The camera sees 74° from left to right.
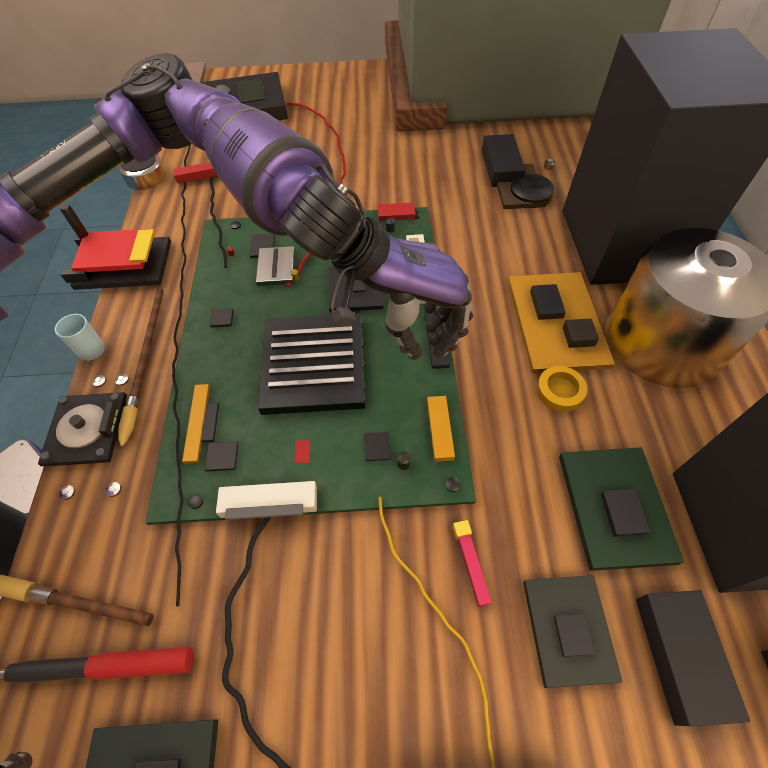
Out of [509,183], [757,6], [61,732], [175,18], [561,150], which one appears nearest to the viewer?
[61,732]

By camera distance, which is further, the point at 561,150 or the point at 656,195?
the point at 561,150

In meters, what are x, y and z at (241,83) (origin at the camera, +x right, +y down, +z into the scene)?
(-0.481, -1.014, 1.708)

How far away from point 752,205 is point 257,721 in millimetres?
2846

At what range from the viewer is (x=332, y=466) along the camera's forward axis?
3.267ft

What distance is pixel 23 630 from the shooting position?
86.0 cm

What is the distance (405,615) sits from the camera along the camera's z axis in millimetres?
860

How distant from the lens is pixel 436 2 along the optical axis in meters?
1.348

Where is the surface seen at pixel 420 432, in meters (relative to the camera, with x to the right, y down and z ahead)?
(0.074, 0.099, 1.032)

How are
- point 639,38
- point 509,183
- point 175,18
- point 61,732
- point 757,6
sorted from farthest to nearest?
point 175,18 > point 757,6 > point 509,183 > point 639,38 > point 61,732

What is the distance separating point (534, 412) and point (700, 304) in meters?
0.361

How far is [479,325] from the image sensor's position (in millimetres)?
1195

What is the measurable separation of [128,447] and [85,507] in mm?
136

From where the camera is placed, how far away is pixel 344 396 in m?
1.049

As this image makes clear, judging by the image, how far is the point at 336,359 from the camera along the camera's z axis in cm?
110.0

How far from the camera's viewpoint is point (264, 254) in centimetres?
129.8

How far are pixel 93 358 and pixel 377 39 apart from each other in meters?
2.836

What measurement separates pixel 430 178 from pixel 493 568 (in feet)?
3.648

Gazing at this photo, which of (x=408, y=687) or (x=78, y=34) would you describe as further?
(x=78, y=34)

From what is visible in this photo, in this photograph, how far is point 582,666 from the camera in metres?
0.799

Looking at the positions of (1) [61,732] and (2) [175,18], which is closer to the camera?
(1) [61,732]

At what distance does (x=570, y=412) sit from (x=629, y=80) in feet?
2.222

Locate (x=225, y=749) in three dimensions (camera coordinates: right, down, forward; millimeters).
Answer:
(-240, 553, 765)
